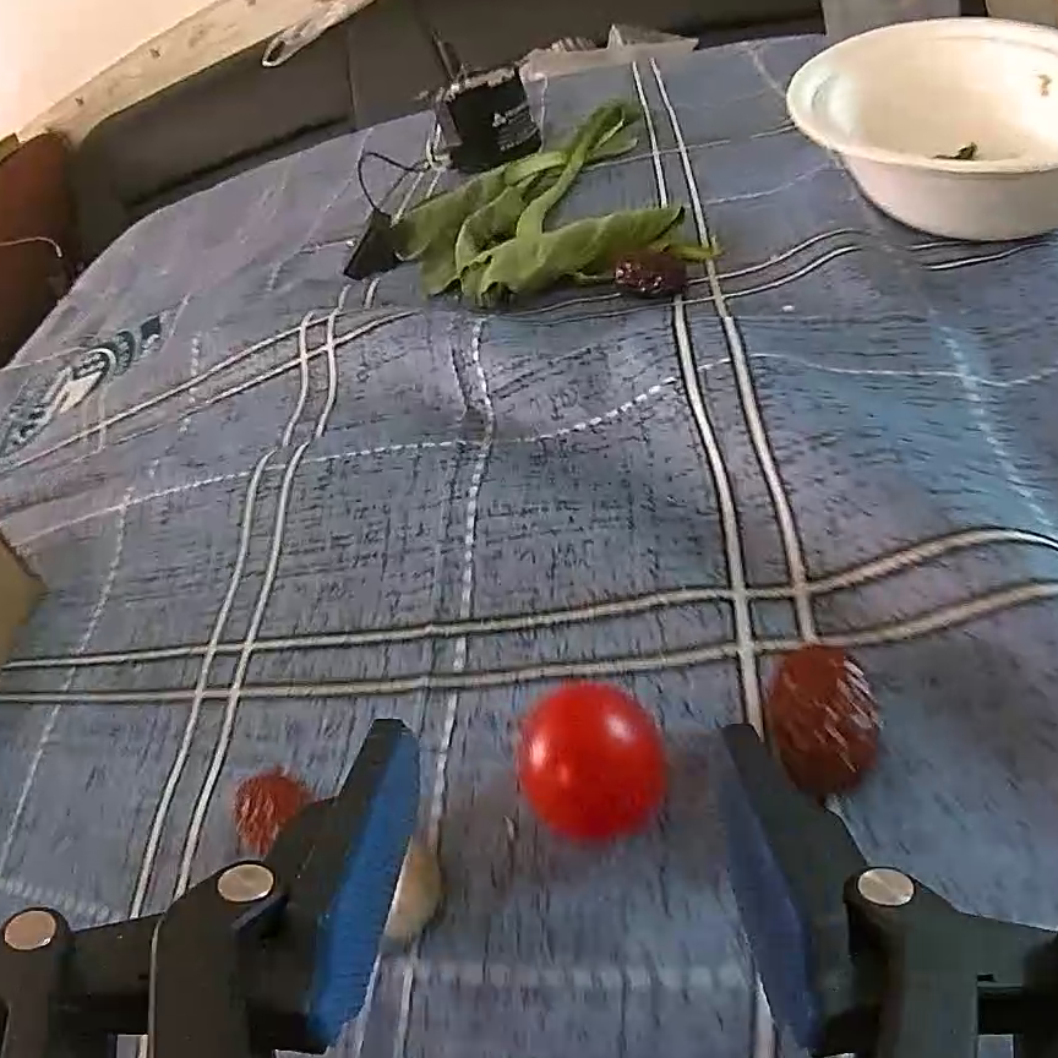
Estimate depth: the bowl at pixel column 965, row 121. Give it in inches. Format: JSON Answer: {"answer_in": 10.3}
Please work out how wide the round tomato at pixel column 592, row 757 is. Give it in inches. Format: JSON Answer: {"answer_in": 1.1}
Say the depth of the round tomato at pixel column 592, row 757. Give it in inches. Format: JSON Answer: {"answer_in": 5.1}
